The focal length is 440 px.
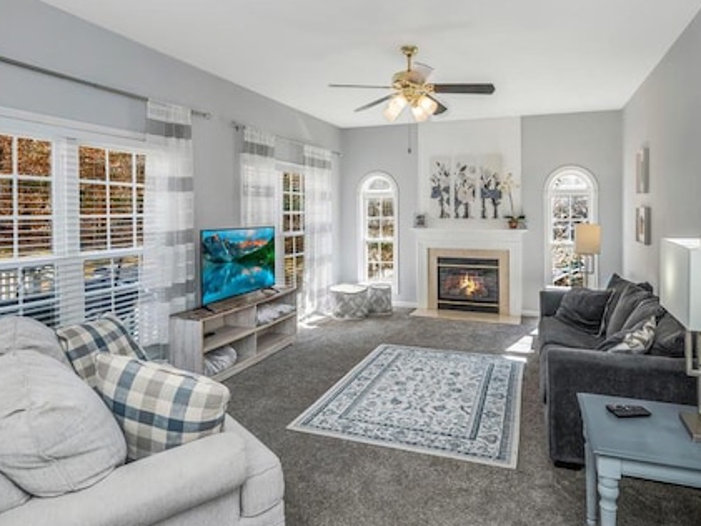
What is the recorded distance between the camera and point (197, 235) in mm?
4294

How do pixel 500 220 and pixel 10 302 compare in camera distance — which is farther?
pixel 500 220

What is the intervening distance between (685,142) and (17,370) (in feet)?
13.5

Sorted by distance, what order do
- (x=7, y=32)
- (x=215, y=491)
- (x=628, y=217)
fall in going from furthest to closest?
(x=628, y=217) > (x=7, y=32) > (x=215, y=491)

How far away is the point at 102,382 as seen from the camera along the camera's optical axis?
1866mm

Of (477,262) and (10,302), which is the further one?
(477,262)

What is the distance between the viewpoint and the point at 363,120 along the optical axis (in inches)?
253

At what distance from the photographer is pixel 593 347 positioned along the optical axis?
338 centimetres

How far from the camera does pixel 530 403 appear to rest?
11.1 feet

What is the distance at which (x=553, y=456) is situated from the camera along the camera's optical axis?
8.36ft

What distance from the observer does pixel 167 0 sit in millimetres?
2835

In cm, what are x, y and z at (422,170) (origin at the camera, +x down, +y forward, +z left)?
(-143, 662, -111)

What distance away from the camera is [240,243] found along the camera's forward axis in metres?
4.49

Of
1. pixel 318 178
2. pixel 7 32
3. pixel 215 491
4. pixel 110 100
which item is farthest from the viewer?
pixel 318 178

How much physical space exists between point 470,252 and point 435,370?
2.68 metres

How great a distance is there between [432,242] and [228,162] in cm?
321

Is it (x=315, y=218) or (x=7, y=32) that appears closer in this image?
(x=7, y=32)

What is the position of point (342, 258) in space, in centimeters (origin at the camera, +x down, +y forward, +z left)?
(-9, 719, 11)

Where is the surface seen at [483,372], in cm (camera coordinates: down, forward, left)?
(99, 403, -123)

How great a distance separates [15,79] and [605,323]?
475 centimetres

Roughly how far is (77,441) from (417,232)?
5.51 metres

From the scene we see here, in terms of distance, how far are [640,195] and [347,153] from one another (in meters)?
4.17

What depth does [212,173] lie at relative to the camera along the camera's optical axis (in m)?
4.45
